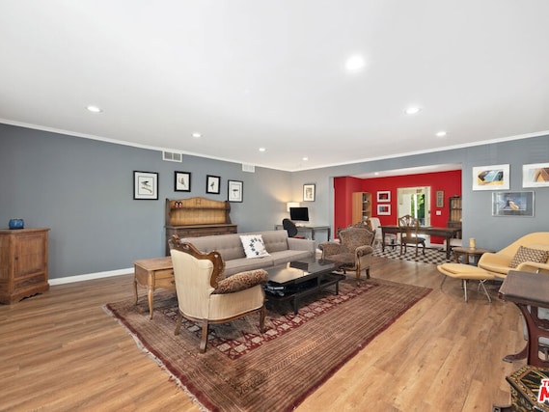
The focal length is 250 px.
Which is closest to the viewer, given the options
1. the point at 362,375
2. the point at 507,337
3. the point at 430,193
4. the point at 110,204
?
the point at 362,375

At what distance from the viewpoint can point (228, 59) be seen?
210 centimetres

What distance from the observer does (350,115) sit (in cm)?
338

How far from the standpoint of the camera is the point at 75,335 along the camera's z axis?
8.42 ft

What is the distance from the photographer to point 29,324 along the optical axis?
9.11ft

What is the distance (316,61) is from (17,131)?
466 centimetres

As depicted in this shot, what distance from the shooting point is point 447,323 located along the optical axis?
2.82 m

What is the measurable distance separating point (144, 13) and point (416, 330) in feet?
11.8

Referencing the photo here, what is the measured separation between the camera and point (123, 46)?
1.96m

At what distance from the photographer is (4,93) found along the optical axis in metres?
2.85

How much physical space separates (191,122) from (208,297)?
2.59 meters

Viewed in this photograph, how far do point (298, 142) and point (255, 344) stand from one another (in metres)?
3.57

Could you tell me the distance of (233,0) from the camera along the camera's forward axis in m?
1.51

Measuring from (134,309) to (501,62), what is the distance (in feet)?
14.9

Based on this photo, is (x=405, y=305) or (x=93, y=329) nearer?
(x=93, y=329)

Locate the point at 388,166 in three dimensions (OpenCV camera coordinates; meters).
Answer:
(2.69, -0.94, 5.97)

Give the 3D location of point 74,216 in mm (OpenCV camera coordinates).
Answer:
(-3449, 180, 4398)

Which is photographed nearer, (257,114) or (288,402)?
(288,402)

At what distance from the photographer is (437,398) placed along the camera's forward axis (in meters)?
1.71

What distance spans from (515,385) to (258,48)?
258 cm

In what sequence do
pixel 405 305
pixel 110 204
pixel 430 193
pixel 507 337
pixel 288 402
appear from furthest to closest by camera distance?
1. pixel 430 193
2. pixel 110 204
3. pixel 405 305
4. pixel 507 337
5. pixel 288 402

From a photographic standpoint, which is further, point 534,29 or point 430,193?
point 430,193

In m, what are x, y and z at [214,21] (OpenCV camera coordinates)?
(-0.40, -1.22, 1.68)
